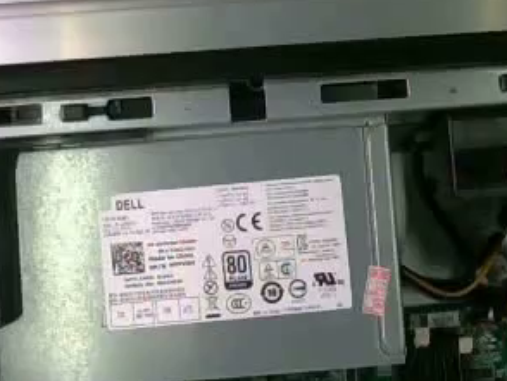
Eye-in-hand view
**Question:** How long is the white rectangular paper sticker at pixel (225, 250)?
**Answer:** 7.7 cm

**Question:** So how far away from us is the white rectangular paper sticker at pixel (225, 250) in this picture?
**Answer:** 21.6 cm

**Question:** What's the minimum gripper opening that fits around the white rectangular paper sticker at pixel (225, 250)?
**Answer:** 4.2 cm

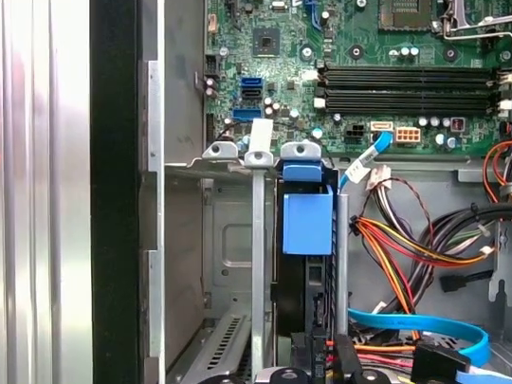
**Question:** So how far away from us is the blue plastic latch at pixel (308, 211) in this picture?
**Answer:** 16.1 cm

**Question:** What's the minimum gripper opening that fits around the blue plastic latch at pixel (308, 211)?
**Answer:** 2.1 cm

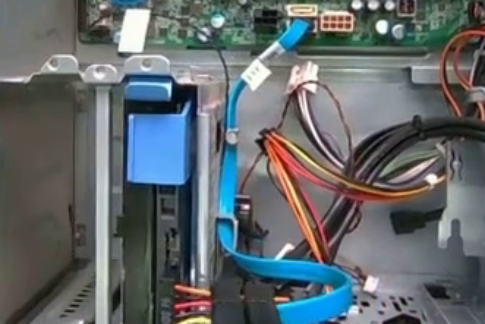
**Question:** So how far away from us is the blue plastic latch at pixel (161, 144) in this picture?
**Answer:** 21.6 cm

